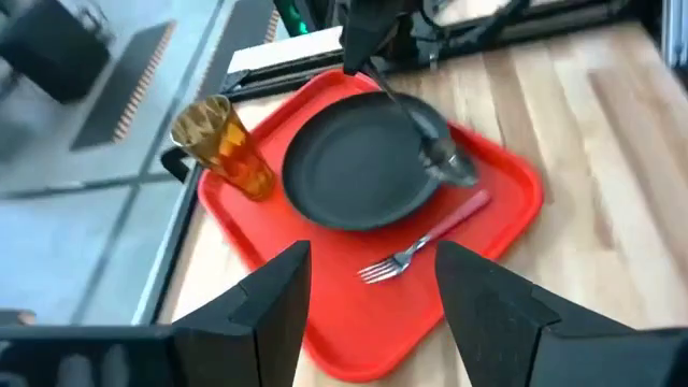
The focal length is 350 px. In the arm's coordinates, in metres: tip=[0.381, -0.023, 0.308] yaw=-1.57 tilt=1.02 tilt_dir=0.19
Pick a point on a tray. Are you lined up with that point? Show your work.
Tray: pixel (371, 320)
Going straight down, the gripper lands: below the picture
Gap right in the picture ≈ -0.079 m
Gap up in the picture ≈ 0.079 m
Picture right, in the arm's axes = (cos(yaw), sin(yaw)) = (cos(-1.57), sin(-1.57)) = (0.001, -1.000)
Picture up, in the arm's axes = (-sin(yaw), cos(yaw)) = (1.000, 0.001)
Move = gap right * picture right + gap up * picture up = -0.079 * (0.001, -1.000) + 0.079 * (1.000, 0.001) = (0.079, 0.079) m
New position = tip + move = (0.381, -0.023) + (0.079, 0.079) = (0.460, 0.056) m
Distance to move = sqrt(0.079^2 + 0.079^2) = 0.112 m
Lined up (within 0.02 m)? 0.112 >= 0.02, so no
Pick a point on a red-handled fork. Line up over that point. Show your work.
Red-handled fork: pixel (392, 264)
Going straight down, the gripper lands: below the picture
Gap right in the picture ≈ -0.046 m
Gap up in the picture ≈ 0.143 m
Picture right, in the arm's axes = (cos(yaw), sin(yaw)) = (cos(-1.57), sin(-1.57)) = (0.001, -1.000)
Picture up, in the arm's axes = (-sin(yaw), cos(yaw)) = (1.000, 0.001)
Move = gap right * picture right + gap up * picture up = -0.046 * (0.001, -1.000) + 0.143 * (1.000, 0.001) = (0.143, 0.046) m
New position = tip + move = (0.381, -0.023) + (0.143, 0.046) = (0.524, 0.023) m
Distance to move = sqrt(0.143^2 + 0.046^2) = 0.150 m
Lined up before the move (within 0.02 m)? 0.150 >= 0.02, so no
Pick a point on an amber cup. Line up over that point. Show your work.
Amber cup: pixel (211, 135)
Going straight down, the gripper lands: below the picture
Gap right in the picture ≈ -0.235 m
Gap up in the picture ≈ 0.274 m
Picture right, in the arm's axes = (cos(yaw), sin(yaw)) = (cos(-1.57), sin(-1.57)) = (0.001, -1.000)
Picture up, in the arm's axes = (-sin(yaw), cos(yaw)) = (1.000, 0.001)
Move = gap right * picture right + gap up * picture up = -0.235 * (0.001, -1.000) + 0.274 * (1.000, 0.001) = (0.274, 0.235) m
New position = tip + move = (0.381, -0.023) + (0.274, 0.235) = (0.655, 0.212) m
Distance to move = sqrt(0.274^2 + 0.235^2) = 0.361 m
Lined up before the move (within 0.02 m)? 0.361 >= 0.02, so no
